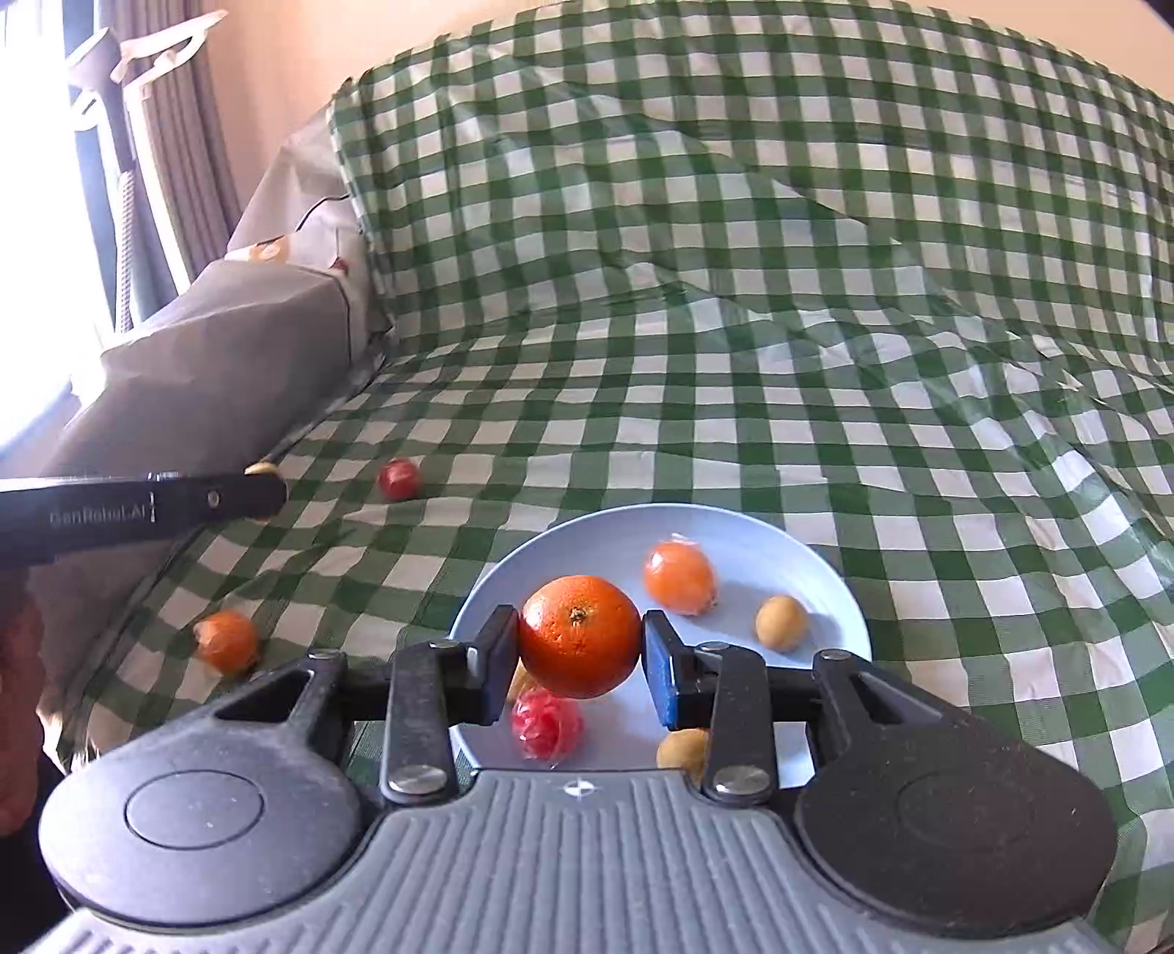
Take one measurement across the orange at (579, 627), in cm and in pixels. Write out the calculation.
Actual size ≈ 3.3 cm
Edges: (579, 575), (579, 698)
Size in pixels = 698 - 575 = 123 px
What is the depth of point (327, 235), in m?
0.60
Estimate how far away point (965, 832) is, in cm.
3.9
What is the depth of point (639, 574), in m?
0.31
